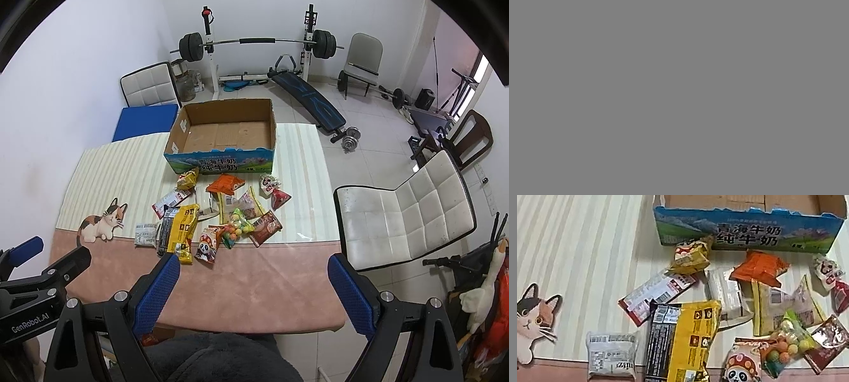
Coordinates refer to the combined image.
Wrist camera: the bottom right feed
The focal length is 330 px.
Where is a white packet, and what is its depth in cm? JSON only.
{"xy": [613, 354], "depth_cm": 51.3}
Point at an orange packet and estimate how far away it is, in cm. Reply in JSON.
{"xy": [757, 268], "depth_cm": 55.1}
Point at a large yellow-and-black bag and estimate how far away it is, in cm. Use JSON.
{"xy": [683, 350], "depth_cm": 50.4}
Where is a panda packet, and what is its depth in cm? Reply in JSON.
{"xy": [740, 377], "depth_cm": 48.8}
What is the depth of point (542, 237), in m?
0.630
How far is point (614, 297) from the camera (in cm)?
57.1
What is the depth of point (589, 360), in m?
0.513
